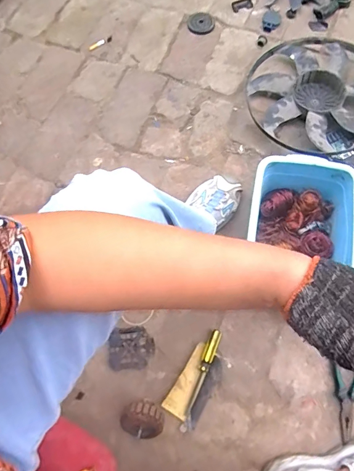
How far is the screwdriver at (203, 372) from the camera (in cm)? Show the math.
Opposite edges: (215, 329), (187, 419)
Actual span across the view ≈ 18.7 cm
Span in the image = √((215 − 187)² + (419 − 329)²) = 94 px
Focal length ≈ 360 px
Depth = focal length × actual span / span in the image = 360 × 18.7 / 94 = 71.6 cm
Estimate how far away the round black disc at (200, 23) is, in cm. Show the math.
Opposite edges: (186, 23), (215, 23)
Actual span across the view ≈ 8.1 cm
Span in the image = 215 − 186 = 29 px
Depth = focal length × actual span / span in the image = 360 × 8.1 / 29 = 100.6 cm
